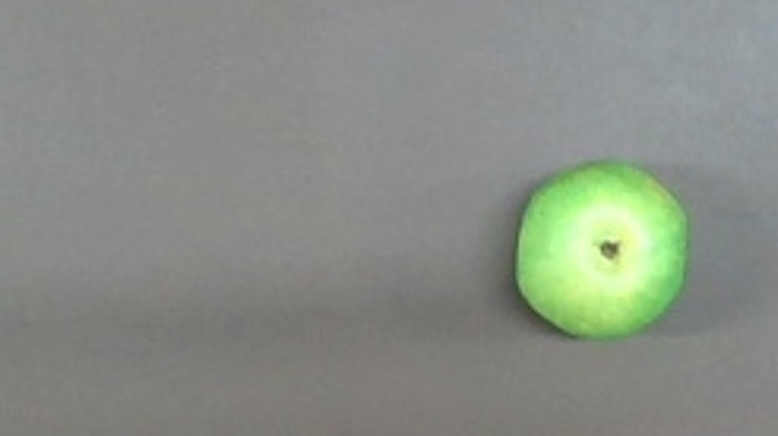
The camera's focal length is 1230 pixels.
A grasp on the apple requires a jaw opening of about 7 centimetres.
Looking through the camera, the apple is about 53 centimetres away.
